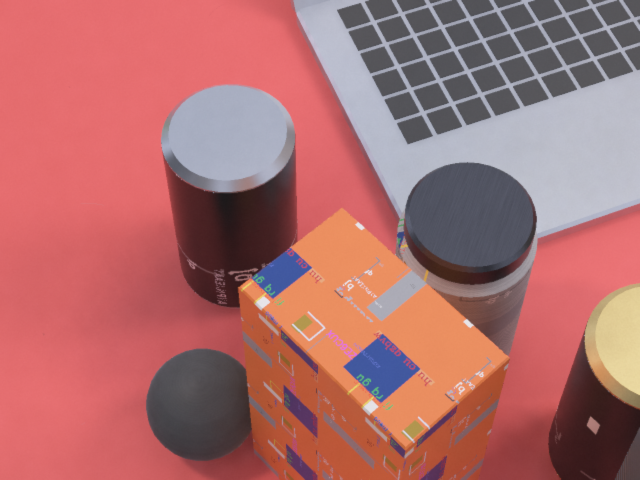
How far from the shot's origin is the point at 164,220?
786mm

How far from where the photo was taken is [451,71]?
829mm

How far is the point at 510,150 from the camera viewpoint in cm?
79.9

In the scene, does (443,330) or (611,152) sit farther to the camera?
(611,152)

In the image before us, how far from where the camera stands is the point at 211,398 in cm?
66.6

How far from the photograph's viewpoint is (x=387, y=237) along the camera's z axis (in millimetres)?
781

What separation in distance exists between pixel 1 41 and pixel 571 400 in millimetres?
432

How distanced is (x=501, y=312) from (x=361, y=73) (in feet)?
0.734

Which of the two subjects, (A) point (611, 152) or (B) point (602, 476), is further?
(A) point (611, 152)

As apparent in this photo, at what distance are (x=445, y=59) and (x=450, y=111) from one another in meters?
0.040

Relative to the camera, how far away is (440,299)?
56.1cm

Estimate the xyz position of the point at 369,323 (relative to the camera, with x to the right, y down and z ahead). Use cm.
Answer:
(2.0, 3.4, 55.5)

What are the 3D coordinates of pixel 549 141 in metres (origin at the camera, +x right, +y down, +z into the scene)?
(0.135, -0.058, 0.802)

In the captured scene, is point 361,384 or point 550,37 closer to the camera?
point 361,384

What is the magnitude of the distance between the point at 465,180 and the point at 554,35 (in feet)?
0.749

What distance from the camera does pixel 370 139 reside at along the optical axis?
31.60 inches

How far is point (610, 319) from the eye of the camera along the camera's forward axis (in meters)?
0.613
